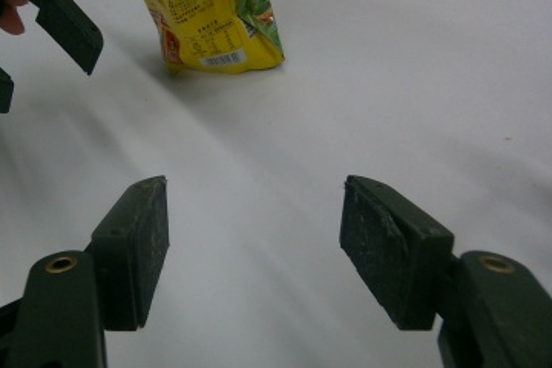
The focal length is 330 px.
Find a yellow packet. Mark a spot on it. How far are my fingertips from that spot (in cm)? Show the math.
Where the fingertips would meet: at (255, 209), depth ≈ 11.2 cm
Yellow packet: at (220, 37), depth ≈ 22.7 cm
Ahead = object depth - fingertip depth = 22.7 - 11.2 = 11.5 cm
Right of the fingertips ≈ -1.5 cm
Down from the fingertips ≈ -10.9 cm
Distance = sqrt(ahead^2 + right^2 + down^2) = sqrt(11.5^2 + (-1.5)^2 + (-10.9)^2) = 15.9 cm
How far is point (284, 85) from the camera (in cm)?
24.3
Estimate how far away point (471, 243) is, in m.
0.155
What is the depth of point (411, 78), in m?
0.221
